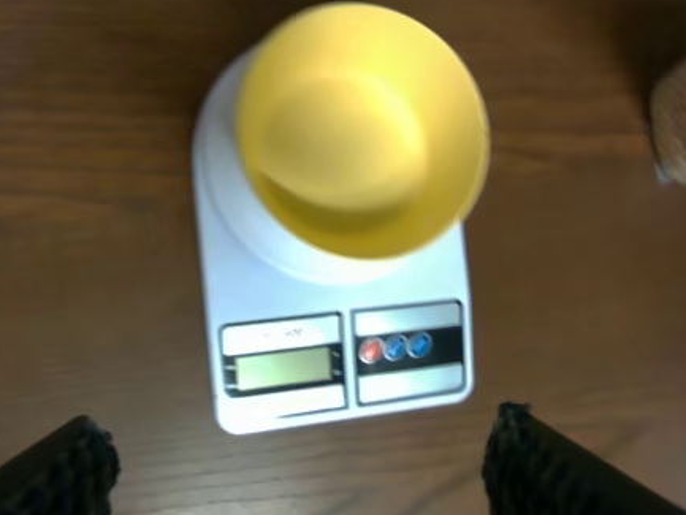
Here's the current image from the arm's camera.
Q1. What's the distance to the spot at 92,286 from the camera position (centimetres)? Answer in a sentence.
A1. The distance from the camera to the spot at 92,286 is 27.2cm.

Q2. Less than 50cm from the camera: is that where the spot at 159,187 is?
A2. Yes.

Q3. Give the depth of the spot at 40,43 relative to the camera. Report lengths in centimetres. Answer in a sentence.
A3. The spot at 40,43 sits 27.3cm from the camera.

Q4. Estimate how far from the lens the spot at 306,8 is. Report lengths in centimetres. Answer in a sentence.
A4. The range from the camera to the spot at 306,8 is 31.7cm.

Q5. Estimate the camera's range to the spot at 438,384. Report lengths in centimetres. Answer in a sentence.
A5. The z-distance from the camera to the spot at 438,384 is 30.5cm.

